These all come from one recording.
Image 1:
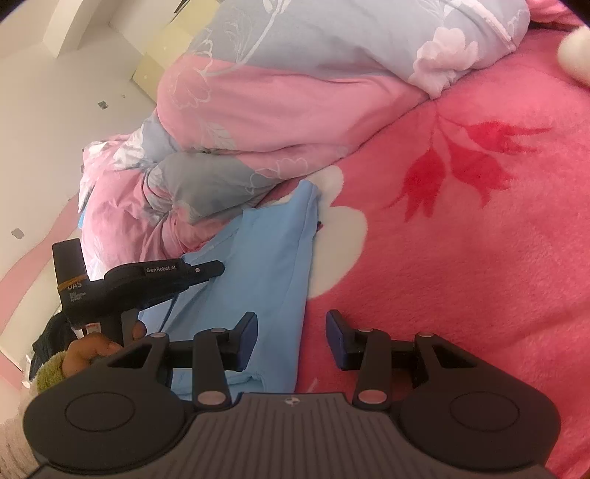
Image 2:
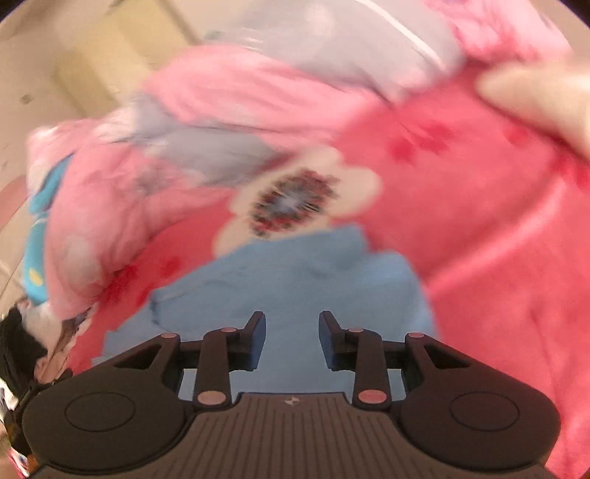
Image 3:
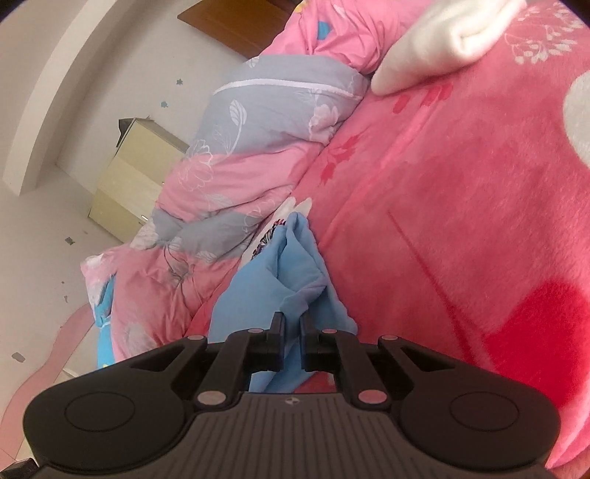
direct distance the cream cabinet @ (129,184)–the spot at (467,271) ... 240.6 centimeters
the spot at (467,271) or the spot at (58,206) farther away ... the spot at (58,206)
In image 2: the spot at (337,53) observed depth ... 30.5 centimeters
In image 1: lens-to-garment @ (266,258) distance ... 24.9 centimeters
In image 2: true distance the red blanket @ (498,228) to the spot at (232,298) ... 27.5 centimeters
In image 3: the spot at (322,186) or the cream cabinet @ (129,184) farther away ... the cream cabinet @ (129,184)
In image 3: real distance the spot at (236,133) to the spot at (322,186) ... 23.5 centimeters
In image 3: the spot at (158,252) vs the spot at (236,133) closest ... the spot at (236,133)
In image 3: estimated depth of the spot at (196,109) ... 223.2 centimeters
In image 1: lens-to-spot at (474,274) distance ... 10.7 centimeters
